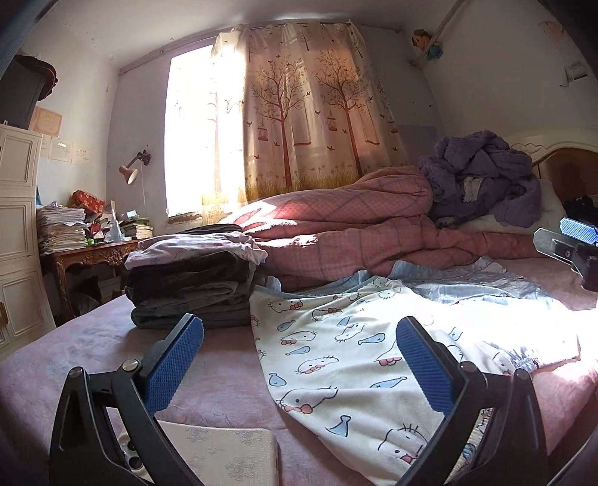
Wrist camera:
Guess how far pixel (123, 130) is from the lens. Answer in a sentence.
The distance from the camera to pixel (123, 130) is 1389mm.

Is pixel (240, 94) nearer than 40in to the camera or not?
No.

